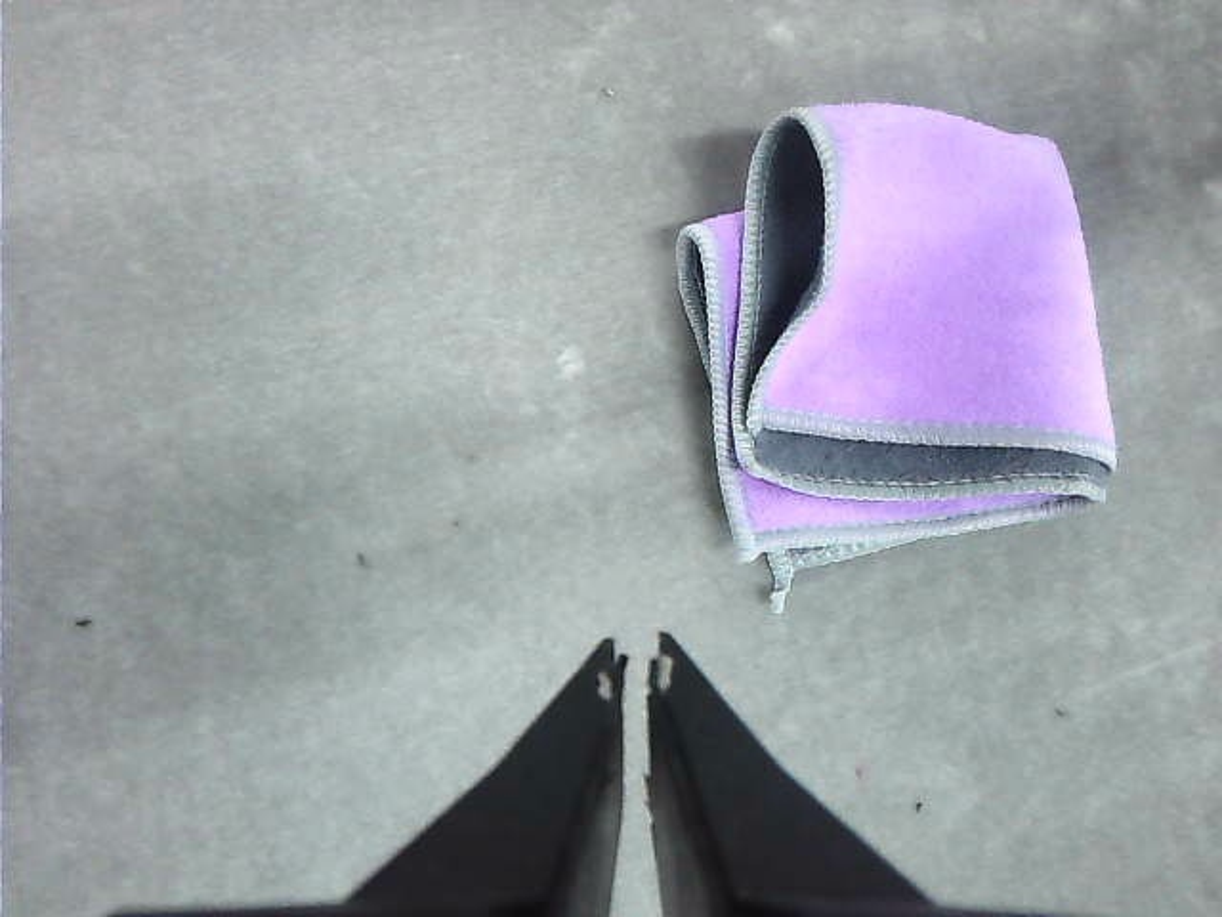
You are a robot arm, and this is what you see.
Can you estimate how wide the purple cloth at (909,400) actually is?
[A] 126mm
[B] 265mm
A
